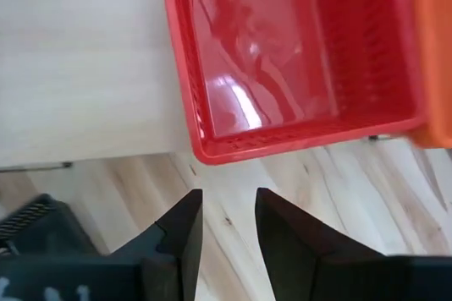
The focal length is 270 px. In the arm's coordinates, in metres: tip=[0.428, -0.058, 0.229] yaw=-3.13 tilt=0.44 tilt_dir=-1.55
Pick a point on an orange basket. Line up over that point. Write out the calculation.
Orange basket: at (446, 119)
Going straight down, the gripper lands at: (210, 183)
Error right in the image ≈ 0.125 m
Error up in the image ≈ 0.042 m
Image right, in the arm's axes = (cos(yaw), sin(yaw)) = (cos(-3.13), sin(-3.13)) = (-1.000, -0.012)
Image up, in the arm's axes = (-sin(yaw), cos(yaw)) = (0.012, -1.000)
Move = error right × image right + error up × image up = 0.125 × (-1.000, -0.012) + 0.042 × (0.012, -1.000) = (-0.124, -0.044) m
New position = tip + move = (0.428, -0.058) + (-0.124, -0.044) = (0.304, -0.102) m
Distance to move = √((-0.124)² + (-0.044)²) = 0.132 m
Lined up before the move (within 0.02 m)? 0.132 ≥ 0.02, so no
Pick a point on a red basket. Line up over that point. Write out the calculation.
Red basket: at (299, 74)
Going straight down, the gripper lands at: (210, 183)
Error right in the image ≈ 0.061 m
Error up in the image ≈ 0.085 m
Image right, in the arm's axes = (cos(yaw), sin(yaw)) = (cos(-3.13), sin(-3.13)) = (-1.000, -0.012)
Image up, in the arm's axes = (-sin(yaw), cos(yaw)) = (0.012, -1.000)
Move = error right × image right + error up × image up = 0.061 × (-1.000, -0.012) + 0.085 × (0.012, -1.000) = (-0.060, -0.086) m
New position = tip + move = (0.428, -0.058) + (-0.060, -0.086) = (0.368, -0.144) m
Distance to move = √((-0.060)² + (-0.086)²) = 0.105 m
Lined up before the move (within 0.02 m)? 0.105 ≥ 0.02, so no
